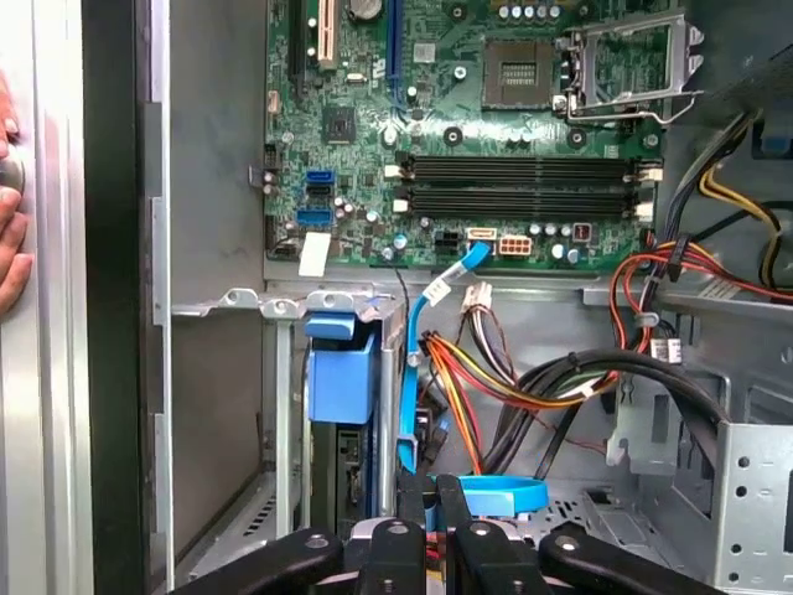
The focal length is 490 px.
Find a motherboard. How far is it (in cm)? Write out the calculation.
Position in the image: (425, 136)
Edges: (267, 136), (662, 136)
Size in pixels = 662 − 267 = 395 px
Actual size ≈ 24.4 cm
Distance from the camera = focal length × actual size / size in pixels = 490 × 24.4 / 395 = 30.3 cm
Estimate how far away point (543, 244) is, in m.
0.303
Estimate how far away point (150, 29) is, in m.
0.164
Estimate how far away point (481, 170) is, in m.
0.299
